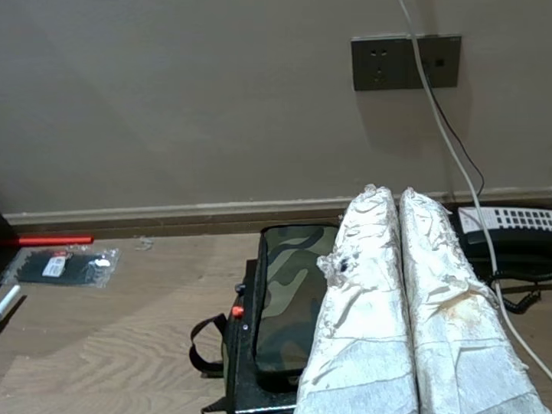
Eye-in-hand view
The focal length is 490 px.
Which is further off, point (179, 380) or point (168, 284)? point (168, 284)
Give me the depth of point (158, 46). Use centimeters. 84.6
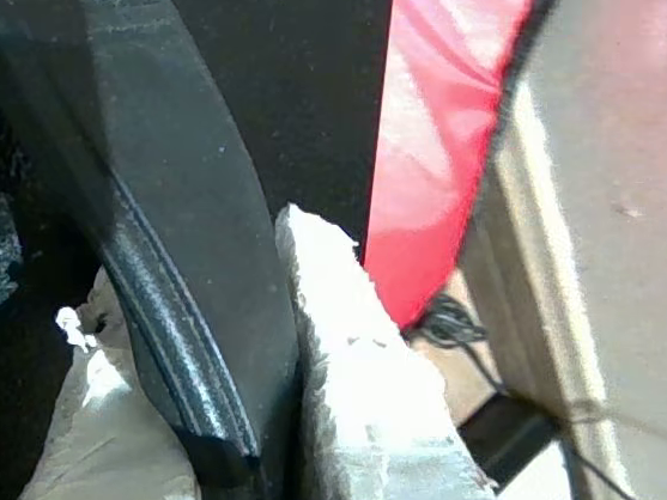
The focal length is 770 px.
Which is further off, point (550, 438) or point (661, 117)? point (550, 438)
Give me the depth of point (610, 389). Use centimeters. 51.2
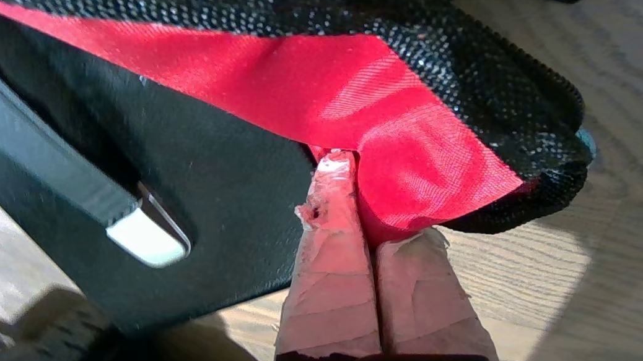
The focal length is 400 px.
Which is further off, point (612, 81) or point (531, 301)? point (531, 301)
Give me the depth of point (619, 130). Use centimeters. 25.1
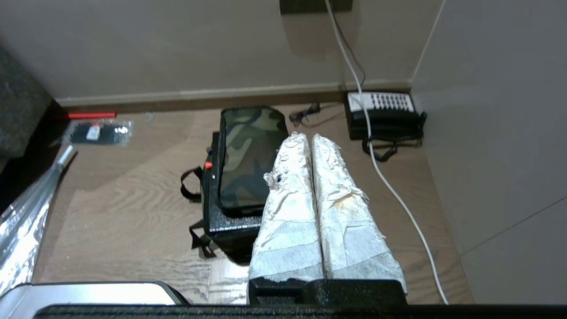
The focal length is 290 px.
Which is further off, point (531, 94) or point (464, 34)? point (464, 34)
Give me the depth of point (75, 204). Use centimeters. 82.0
